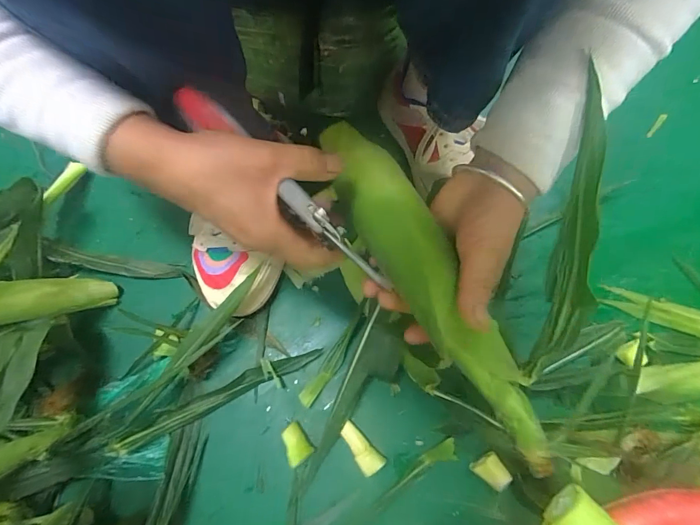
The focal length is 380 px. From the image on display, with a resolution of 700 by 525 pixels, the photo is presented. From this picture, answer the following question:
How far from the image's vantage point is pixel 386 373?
390 mm

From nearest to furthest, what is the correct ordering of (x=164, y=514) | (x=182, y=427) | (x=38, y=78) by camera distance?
(x=38, y=78) → (x=164, y=514) → (x=182, y=427)

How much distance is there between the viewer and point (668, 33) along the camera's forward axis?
0.232 m

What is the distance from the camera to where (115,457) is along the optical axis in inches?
15.36

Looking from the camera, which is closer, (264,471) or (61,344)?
(264,471)

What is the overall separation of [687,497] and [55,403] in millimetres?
551

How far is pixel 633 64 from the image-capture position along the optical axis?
0.782 feet

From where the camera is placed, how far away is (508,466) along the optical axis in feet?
1.232

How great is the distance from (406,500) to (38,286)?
446mm

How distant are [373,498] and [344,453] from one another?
0.051 metres

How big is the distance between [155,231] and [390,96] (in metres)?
0.354

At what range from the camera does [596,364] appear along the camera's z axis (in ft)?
1.307

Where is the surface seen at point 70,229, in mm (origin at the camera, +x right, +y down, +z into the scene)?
(-375, -45, 511)

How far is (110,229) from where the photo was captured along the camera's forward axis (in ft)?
1.670

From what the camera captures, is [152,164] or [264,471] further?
[264,471]

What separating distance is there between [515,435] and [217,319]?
296 millimetres

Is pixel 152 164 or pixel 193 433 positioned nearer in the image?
pixel 152 164

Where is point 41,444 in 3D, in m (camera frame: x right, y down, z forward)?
(-0.308, 0.182, 0.384)

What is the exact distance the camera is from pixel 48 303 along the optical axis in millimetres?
406

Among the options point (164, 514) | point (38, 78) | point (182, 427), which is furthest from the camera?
point (182, 427)

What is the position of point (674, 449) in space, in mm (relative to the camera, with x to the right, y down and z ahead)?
(318, 184, 367)

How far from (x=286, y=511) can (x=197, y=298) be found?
250 millimetres

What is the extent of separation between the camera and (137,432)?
0.396m
